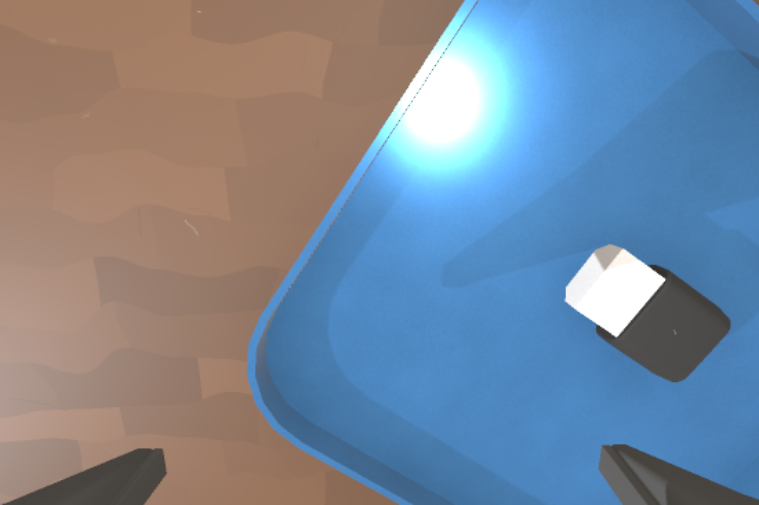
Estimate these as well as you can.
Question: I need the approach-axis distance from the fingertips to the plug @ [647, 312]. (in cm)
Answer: Counting only the direction the gripper points, the plug @ [647, 312] is ahead of the jaw tips by 2.9 centimetres.

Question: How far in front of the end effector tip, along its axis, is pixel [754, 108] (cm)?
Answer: In the pointing direction, the distance still to close between the jaws and pixel [754, 108] is 4.6 centimetres.

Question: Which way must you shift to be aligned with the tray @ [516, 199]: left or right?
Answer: Measured against the claw, the tray @ [516, 199] lies right.

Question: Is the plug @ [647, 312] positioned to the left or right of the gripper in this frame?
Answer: In the photo, the plug @ [647, 312] is found to the right of the gripper.

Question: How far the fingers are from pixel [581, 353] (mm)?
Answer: The distance separating pixel [581, 353] from the fingertips is 82 millimetres.

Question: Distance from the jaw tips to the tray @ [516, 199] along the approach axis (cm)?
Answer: Counting only the direction the gripper points, the tray @ [516, 199] is ahead of the jaw tips by 4.6 centimetres.

